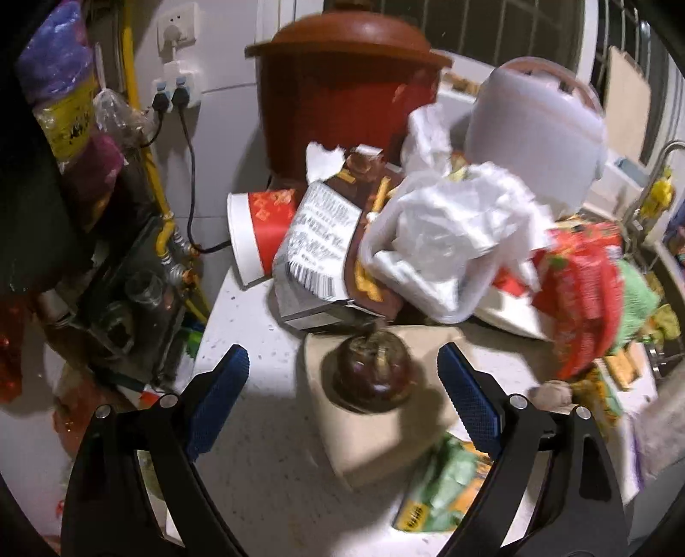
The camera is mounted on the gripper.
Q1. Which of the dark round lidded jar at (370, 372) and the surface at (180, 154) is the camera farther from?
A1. The surface at (180, 154), I'd say.

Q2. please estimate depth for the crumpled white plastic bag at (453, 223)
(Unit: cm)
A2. 10.9cm, roughly.

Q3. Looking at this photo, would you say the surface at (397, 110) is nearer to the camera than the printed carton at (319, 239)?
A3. Nope.

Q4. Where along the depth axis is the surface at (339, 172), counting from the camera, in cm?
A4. About 18.4cm from the camera.

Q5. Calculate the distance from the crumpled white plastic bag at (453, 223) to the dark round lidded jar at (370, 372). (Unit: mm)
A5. About 74mm.

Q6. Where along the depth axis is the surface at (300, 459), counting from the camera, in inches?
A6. Roughly 5.0in from the viewpoint.

